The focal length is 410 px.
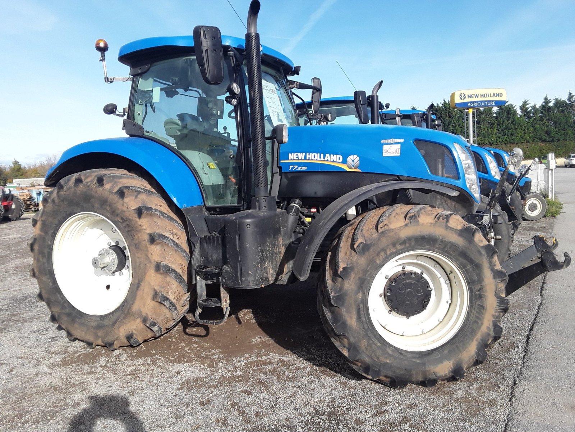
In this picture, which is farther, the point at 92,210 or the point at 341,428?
the point at 92,210

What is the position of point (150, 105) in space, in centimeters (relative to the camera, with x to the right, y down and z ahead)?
(-111, -90, 334)

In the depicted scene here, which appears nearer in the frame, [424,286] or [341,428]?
[341,428]

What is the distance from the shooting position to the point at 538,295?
4105 mm

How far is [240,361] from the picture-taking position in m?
2.85

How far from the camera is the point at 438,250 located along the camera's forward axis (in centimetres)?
247

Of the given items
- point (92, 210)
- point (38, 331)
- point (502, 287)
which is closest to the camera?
point (502, 287)

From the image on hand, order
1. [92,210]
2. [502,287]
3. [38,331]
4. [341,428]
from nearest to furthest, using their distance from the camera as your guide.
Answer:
[341,428] < [502,287] < [92,210] < [38,331]

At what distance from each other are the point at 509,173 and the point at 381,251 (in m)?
7.26

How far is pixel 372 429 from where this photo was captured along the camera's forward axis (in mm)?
2086

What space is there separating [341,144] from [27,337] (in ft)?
10.1

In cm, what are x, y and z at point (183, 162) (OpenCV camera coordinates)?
(-78, -40, 306)

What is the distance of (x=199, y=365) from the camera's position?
9.26 feet

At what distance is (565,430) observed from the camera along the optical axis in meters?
2.02

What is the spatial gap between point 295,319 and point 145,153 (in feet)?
6.12

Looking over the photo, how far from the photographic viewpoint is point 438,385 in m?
2.48

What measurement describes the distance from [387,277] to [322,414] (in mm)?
906

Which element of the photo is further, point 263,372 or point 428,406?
point 263,372

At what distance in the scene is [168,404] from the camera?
2.36 meters

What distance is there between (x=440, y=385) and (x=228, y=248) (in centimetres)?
155

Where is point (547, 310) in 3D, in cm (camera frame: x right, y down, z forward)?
(233, 85, 368)

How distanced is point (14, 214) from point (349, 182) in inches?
564

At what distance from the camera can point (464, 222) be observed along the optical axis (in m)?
2.51
